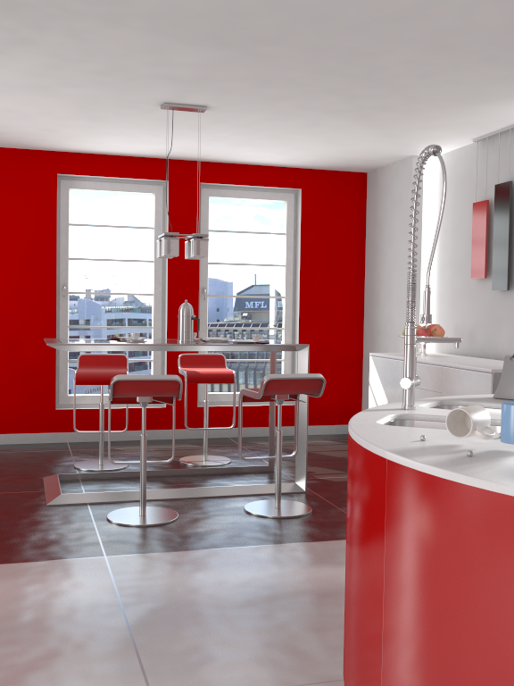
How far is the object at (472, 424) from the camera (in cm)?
210.2
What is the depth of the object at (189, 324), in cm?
543.9
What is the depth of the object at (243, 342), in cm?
530.6
